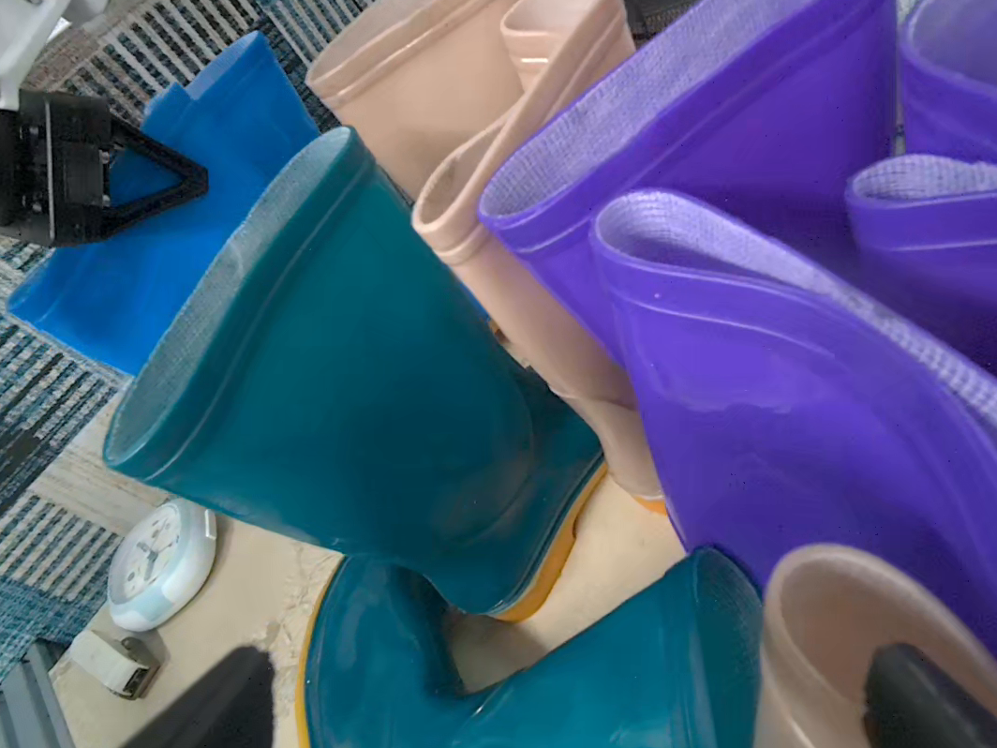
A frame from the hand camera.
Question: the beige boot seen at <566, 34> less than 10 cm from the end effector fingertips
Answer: No

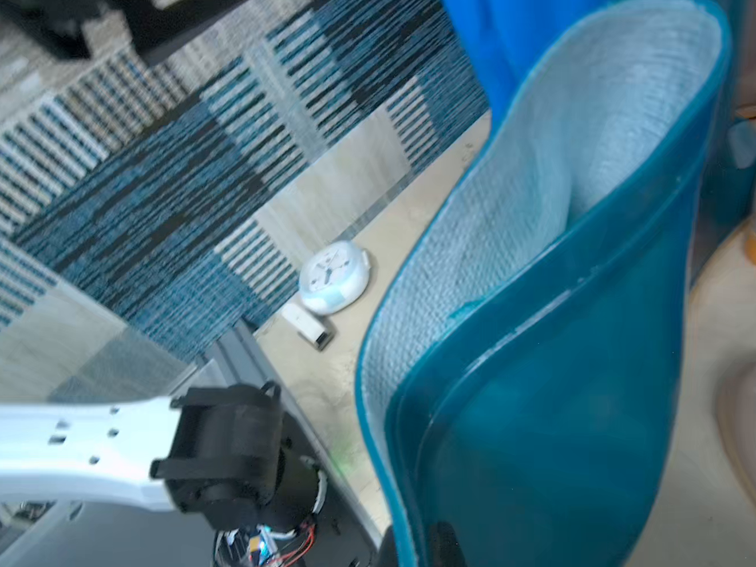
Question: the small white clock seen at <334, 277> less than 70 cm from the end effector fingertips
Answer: Yes

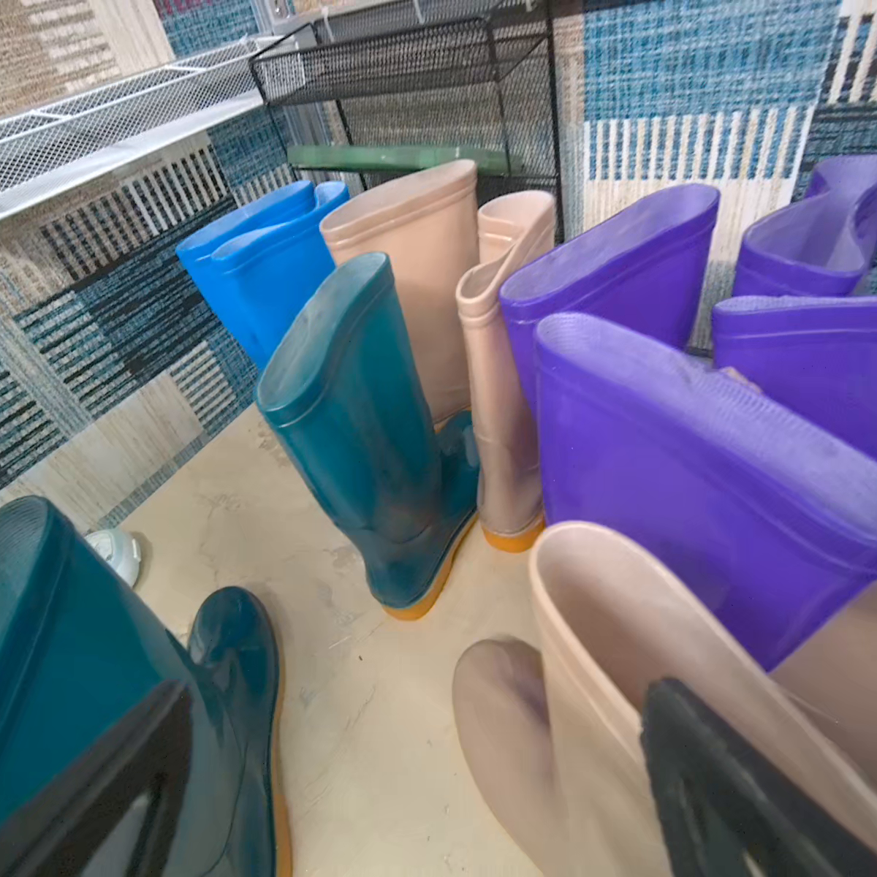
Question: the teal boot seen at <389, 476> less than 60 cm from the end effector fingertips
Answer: Yes

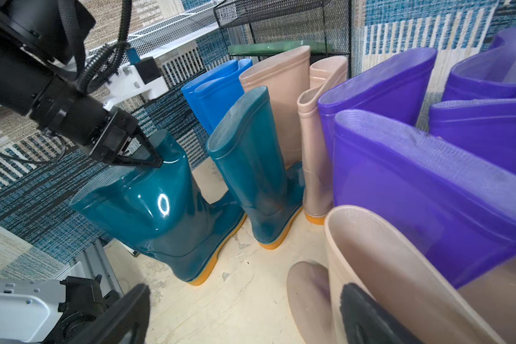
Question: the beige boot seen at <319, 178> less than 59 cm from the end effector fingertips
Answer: Yes

